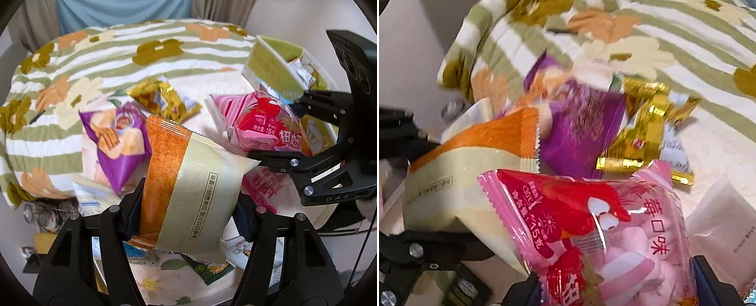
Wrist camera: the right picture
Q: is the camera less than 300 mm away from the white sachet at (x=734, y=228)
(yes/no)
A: Yes.
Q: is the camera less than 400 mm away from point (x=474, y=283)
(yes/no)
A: Yes.
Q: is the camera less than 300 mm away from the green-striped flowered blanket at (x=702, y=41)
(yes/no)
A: No.
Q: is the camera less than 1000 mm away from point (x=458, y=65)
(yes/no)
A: Yes.
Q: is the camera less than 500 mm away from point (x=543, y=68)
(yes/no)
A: Yes.
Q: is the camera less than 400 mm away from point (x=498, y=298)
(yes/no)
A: Yes.
